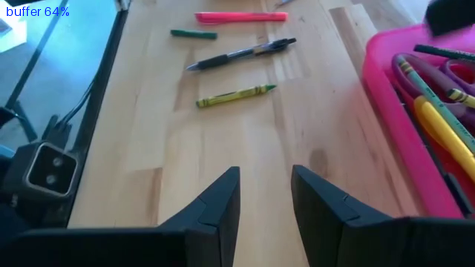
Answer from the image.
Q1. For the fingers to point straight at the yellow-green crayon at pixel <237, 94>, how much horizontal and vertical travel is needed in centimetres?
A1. left: 1.6 / up: 0.4

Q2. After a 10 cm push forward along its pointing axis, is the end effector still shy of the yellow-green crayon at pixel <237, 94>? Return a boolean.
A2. true

